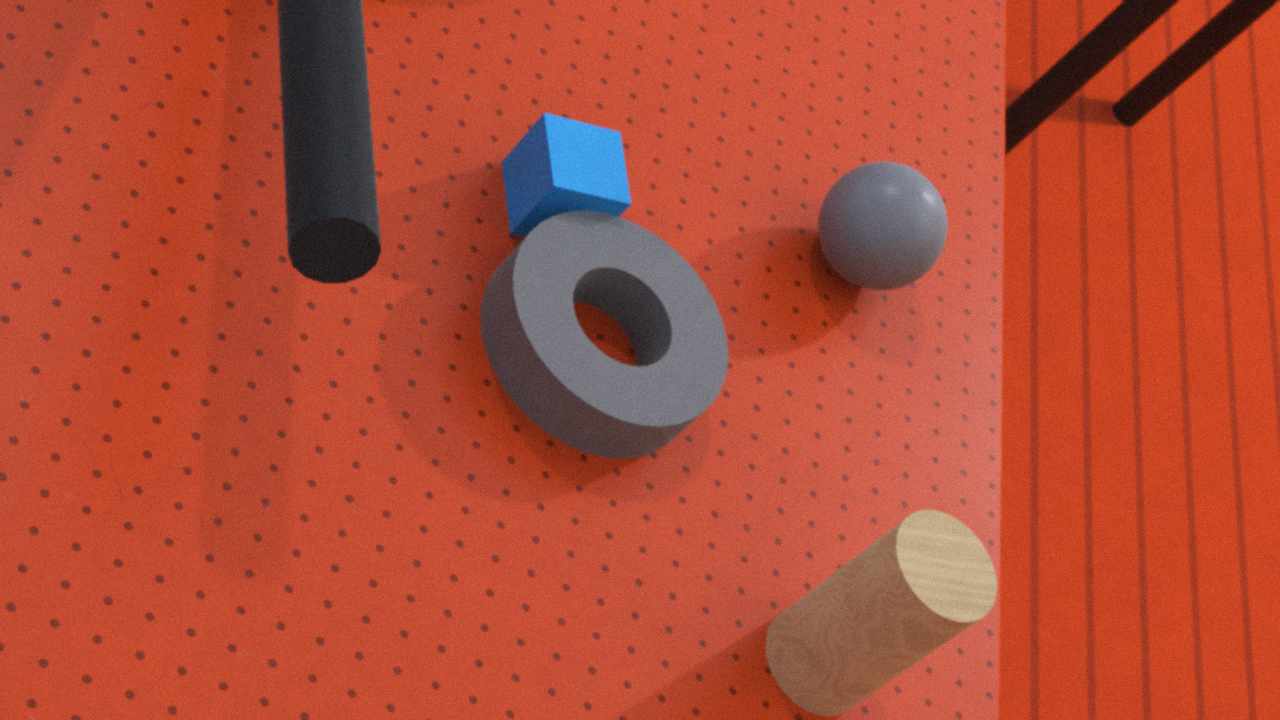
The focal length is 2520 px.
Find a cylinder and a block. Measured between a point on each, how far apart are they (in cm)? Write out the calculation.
Cylinder: pixel (881, 613), depth ~ 65.6 cm
Block: pixel (564, 172), depth ~ 70.9 cm
Gap across the image ~ 14.5 cm
Depth gap = 70.9 - 65.6 = 5.3 cm
Distance = sqrt(gap across the image**2 + depth gap**2) = sqrt(14.5**2 + 5.3**2) = 15.4 cm
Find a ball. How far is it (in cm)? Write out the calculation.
Location: (882, 225)
Edge pixels: (818, 225), (947, 225)
Size in the image = 947 - 818 = 129 px
Physical size ~ 3.9 cm
Distance from the camera = focal length * physical size / size in the image = 2520 * 3.9 / 129 = 76.2 cm
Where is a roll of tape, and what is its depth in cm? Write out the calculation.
Location: (572, 366)
Edge pixels: (516, 247), (691, 422)
Size in the image = sqrt((691 - 516)**2 + (422 - 247)**2) = 247 px
Physical size ~ 6.8 cm
Distance from the camera = focal length * physical size / size in the image = 2520 * 6.8 / 247 = 69.4 cm
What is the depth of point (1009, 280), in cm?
215.0
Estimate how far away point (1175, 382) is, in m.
2.200
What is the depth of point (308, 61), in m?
0.628
